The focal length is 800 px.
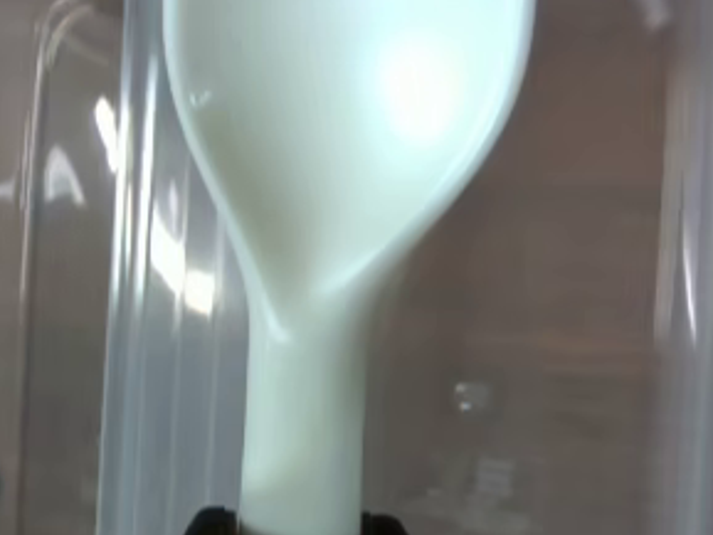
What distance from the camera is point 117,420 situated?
0.313m

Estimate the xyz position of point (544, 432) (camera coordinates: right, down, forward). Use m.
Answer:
(0.059, 0.052, 0.259)

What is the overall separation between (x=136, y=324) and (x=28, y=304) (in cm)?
5.6

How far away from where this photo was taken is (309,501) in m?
0.092

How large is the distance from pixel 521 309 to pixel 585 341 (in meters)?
0.022

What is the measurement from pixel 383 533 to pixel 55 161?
0.925ft

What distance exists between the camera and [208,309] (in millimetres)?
299

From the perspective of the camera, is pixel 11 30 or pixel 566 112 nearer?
pixel 566 112

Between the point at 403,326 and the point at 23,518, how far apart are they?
7.33 inches

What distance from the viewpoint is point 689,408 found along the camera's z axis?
245 millimetres

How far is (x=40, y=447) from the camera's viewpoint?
326 millimetres

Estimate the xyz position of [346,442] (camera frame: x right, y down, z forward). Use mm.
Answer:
(-1, 20, 93)

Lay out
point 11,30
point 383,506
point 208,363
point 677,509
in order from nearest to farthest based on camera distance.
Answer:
1. point 677,509
2. point 383,506
3. point 208,363
4. point 11,30

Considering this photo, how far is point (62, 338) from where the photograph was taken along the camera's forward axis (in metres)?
0.322

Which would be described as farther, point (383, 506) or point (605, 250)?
point (383, 506)

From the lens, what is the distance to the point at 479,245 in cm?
26.6

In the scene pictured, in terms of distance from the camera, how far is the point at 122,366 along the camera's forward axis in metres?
0.312

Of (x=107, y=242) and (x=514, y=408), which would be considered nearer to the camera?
(x=514, y=408)

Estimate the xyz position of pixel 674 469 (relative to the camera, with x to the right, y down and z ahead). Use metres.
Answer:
(0.095, 0.060, 0.247)

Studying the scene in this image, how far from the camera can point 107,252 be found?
1.033 ft

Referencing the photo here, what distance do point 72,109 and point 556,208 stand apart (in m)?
0.196

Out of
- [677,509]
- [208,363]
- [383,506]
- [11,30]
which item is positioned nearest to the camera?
[677,509]
